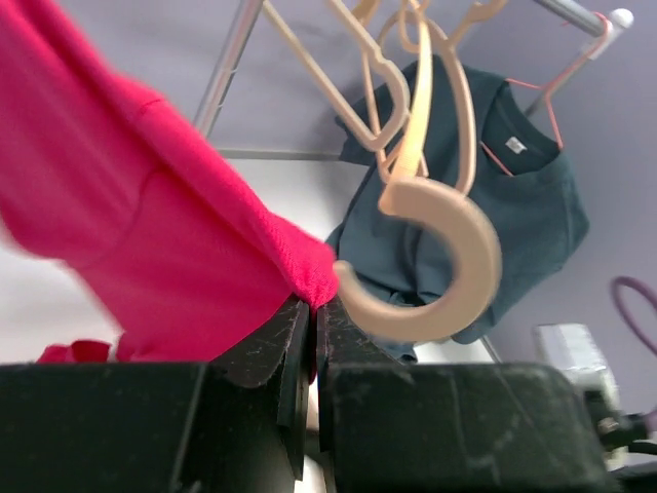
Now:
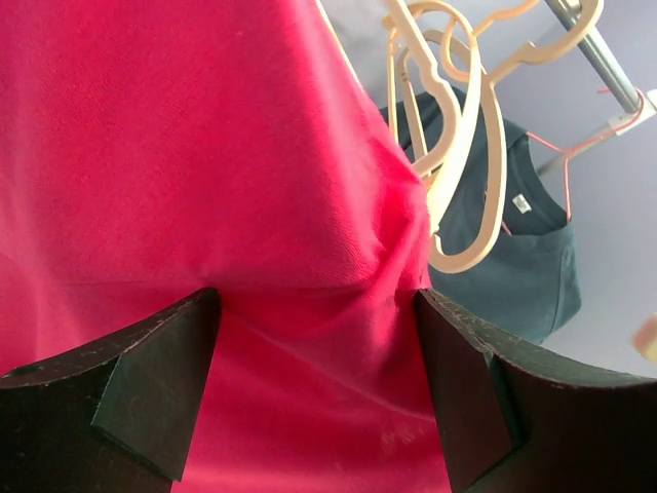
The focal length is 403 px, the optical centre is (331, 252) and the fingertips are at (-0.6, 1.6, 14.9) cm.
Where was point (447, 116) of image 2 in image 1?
[396, 91]
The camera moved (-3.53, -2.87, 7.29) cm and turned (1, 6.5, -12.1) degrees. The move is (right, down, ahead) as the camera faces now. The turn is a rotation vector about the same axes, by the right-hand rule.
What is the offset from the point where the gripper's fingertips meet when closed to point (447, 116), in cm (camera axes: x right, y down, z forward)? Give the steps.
Match in image 1: (396, 91)
Lens distortion: small
Corrected for the turn = (396, 91) rotated by (-1, -6.5, 12.1) degrees = (381, 114)
Parallax in x = 381 - 447 = -66 px
Pixels from centre = 381 - 331 = 50 px
Depth = (focal length * move right - pixels from centre * move ahead) / parallax = (403 * (-3.53) - 50 * 7.29) / (-66) = (-1422.59 - 364.5) / (-66) = -1787.09 / (-66) = 27.1 cm
Right of the camera = (x - centre x) * depth / focal length = (447 - 331) * 27.1 / 403 = 7.8 cm
Down from the camera = (y - centre y) * depth / focal length = (116 - 252) * 27.1 / 403 = -9.1 cm
From the fingertips = (right, down, depth) - fingertips = (7.8, -9.1, 27.1) - (-0.6, 1.6, 14.9) = (8.4, -10.7, 12.2) cm
Is that point where the fingertips would close? no
